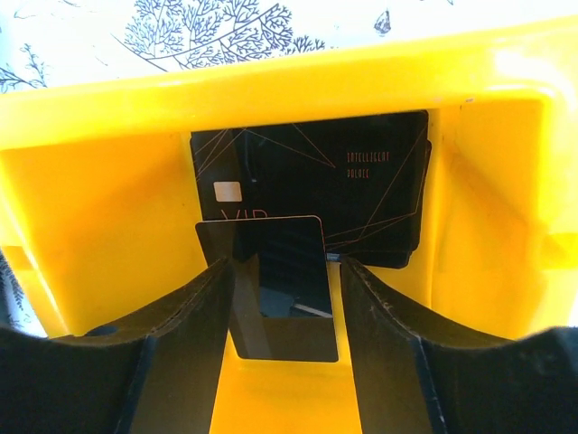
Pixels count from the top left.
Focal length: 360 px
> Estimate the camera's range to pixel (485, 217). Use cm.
9.4 centimeters.
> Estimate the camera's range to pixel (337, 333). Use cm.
17.0 centimeters.
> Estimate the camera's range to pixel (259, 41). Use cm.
12.5 centimeters.
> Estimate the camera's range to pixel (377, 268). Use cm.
14.8 centimeters.
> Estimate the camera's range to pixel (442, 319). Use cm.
8.6 centimeters.
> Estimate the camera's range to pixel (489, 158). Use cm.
8.7 centimeters.
